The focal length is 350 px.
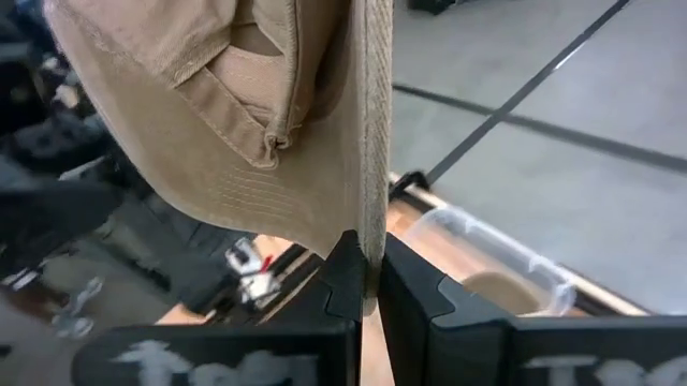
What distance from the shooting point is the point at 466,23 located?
110.20 inches

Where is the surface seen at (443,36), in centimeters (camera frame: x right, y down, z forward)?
(82.1, -125.7, 278.6)

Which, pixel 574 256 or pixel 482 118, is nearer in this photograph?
pixel 574 256

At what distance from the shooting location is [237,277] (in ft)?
1.993

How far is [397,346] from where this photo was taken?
80 millimetres

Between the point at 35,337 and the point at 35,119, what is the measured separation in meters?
2.838

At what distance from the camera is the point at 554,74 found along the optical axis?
6.521 feet

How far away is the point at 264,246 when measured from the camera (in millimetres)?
761

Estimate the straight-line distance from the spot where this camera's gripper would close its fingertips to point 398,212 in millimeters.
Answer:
576

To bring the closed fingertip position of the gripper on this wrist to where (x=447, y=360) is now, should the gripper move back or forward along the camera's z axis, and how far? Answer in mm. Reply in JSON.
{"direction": "back", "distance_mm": 55}

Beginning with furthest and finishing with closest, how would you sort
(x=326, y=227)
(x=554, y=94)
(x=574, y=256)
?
(x=554, y=94) → (x=574, y=256) → (x=326, y=227)

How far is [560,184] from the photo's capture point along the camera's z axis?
1.507 metres

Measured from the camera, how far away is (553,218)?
141.9 centimetres

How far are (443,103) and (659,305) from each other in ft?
4.961

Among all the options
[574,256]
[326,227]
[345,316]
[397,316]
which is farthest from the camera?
[574,256]

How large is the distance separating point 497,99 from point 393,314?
2233mm

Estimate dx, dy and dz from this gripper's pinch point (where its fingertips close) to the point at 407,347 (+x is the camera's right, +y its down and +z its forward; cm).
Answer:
(0.3, 1.4, -3.6)

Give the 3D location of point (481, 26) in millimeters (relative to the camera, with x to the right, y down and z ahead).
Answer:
(1079, -1290, 2670)

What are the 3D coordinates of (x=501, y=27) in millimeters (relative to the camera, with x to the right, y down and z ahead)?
(1184, -1228, 2555)

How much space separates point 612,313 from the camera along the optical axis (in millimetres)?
429

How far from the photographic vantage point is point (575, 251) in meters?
1.297

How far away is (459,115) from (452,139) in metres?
0.225

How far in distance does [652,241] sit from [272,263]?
4.410 feet

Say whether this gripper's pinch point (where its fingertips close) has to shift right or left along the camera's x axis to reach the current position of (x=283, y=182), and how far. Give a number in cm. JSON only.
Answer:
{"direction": "left", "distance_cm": 4.1}

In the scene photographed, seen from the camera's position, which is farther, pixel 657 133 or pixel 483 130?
pixel 483 130

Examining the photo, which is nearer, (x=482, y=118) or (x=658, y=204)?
(x=658, y=204)

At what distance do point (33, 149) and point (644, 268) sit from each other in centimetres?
158.1
